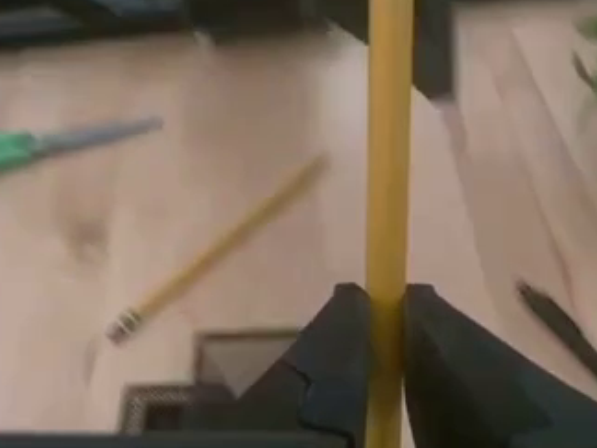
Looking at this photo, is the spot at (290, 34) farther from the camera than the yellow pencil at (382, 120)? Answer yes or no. Yes.
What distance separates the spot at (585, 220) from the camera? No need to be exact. 37 cm.
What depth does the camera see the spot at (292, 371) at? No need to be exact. 7 cm.
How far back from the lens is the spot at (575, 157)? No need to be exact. 40 cm.
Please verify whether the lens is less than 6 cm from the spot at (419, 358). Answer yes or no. No.
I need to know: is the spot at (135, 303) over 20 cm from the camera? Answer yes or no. Yes.
